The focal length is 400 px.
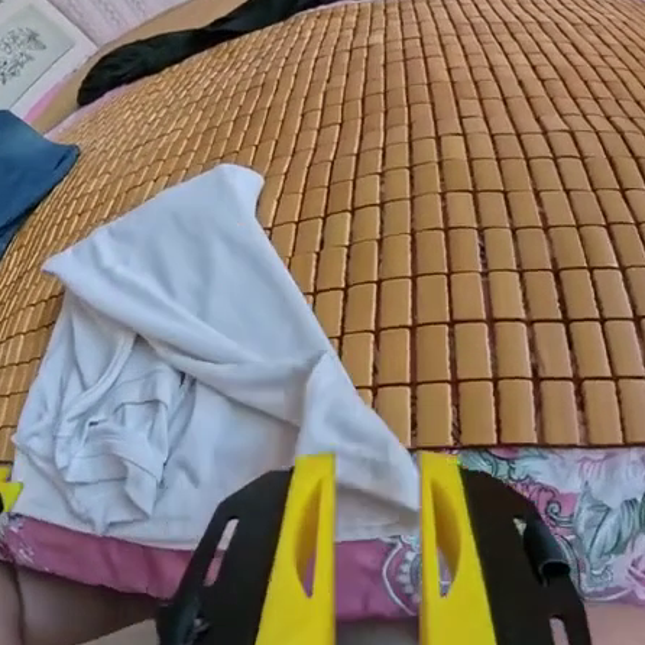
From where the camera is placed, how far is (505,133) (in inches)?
14.35

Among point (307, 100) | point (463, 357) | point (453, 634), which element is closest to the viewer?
point (453, 634)

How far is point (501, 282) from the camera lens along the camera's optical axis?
27.7 cm

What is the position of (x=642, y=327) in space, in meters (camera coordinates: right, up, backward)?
(0.214, 0.012, -0.225)

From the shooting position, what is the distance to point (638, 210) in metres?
0.27

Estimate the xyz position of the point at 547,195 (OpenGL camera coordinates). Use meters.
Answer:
(0.179, 0.116, -0.307)

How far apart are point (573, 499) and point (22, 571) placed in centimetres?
67.5

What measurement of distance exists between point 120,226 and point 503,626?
45.6cm

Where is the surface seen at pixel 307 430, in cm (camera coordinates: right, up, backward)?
(-1.0, -6.3, -23.8)

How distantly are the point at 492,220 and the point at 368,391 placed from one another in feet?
0.56

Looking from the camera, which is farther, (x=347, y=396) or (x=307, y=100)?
(x=307, y=100)

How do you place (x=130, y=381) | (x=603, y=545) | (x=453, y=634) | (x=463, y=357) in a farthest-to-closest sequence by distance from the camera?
(x=130, y=381) → (x=463, y=357) → (x=603, y=545) → (x=453, y=634)

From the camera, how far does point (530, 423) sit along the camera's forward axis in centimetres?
21.9

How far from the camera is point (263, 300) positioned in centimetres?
32.3

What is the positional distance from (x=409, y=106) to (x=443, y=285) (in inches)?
10.32

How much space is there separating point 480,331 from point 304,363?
0.397 ft

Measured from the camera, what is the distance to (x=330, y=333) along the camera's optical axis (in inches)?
11.86

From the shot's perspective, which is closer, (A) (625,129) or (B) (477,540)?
(B) (477,540)

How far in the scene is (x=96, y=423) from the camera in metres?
0.32

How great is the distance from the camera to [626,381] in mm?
211

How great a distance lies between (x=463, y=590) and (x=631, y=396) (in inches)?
8.70

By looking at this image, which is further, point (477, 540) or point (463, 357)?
point (463, 357)

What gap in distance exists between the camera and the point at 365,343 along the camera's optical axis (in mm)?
285
